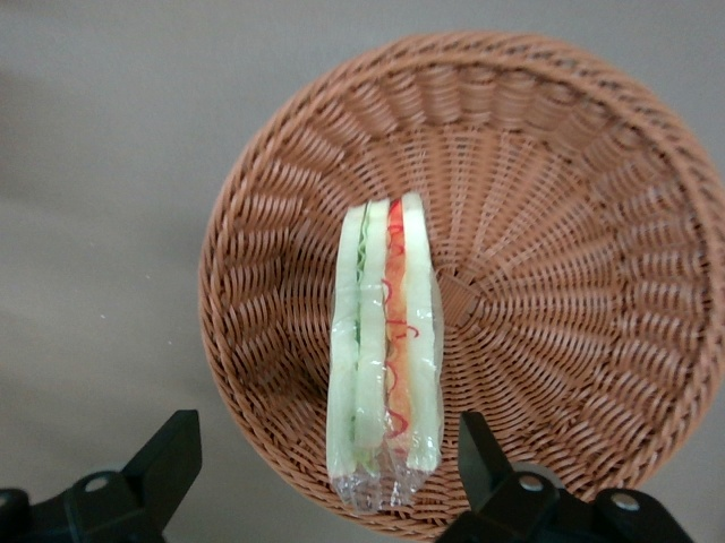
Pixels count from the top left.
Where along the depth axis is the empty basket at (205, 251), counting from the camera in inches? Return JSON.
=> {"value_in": null}
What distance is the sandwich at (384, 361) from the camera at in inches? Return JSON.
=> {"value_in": 7.9}
